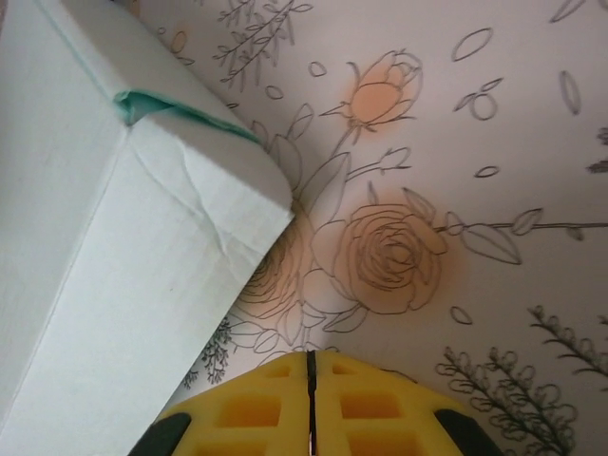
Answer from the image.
Q: how far is pixel column 256, row 221 from pixel column 260, row 410 in real life
A: 3.9 cm
Q: How far off is pixel column 423, row 180 from whoever took this picture?
A: 8.2 cm
Q: I want to know how far pixel column 228, row 68 is from the camera.
A: 12.2 cm
Q: How much distance separates the camera from pixel column 141, row 223?
A: 8.6 cm
Q: Please report the distance between the lens and pixel column 594, row 252.
A: 6.4 cm
Q: Pixel column 594, row 252 to pixel column 141, row 223, how far?
A: 9.2 cm
Q: distance from camera to pixel column 256, row 221?
A: 8.6 cm
